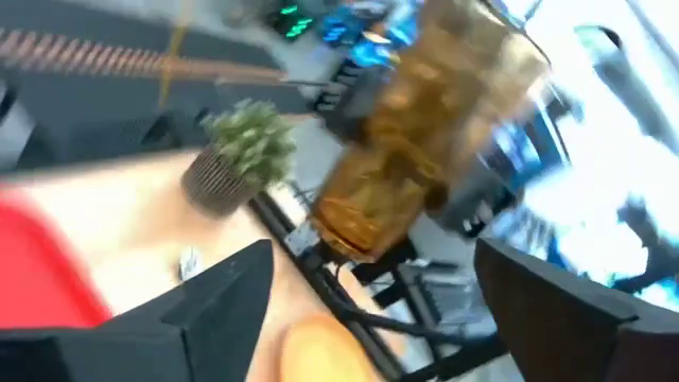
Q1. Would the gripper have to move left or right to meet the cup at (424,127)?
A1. right

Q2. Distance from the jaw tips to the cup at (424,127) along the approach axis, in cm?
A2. 10.1

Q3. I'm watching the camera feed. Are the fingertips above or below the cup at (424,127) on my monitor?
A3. below

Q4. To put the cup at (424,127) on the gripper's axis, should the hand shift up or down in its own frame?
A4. up

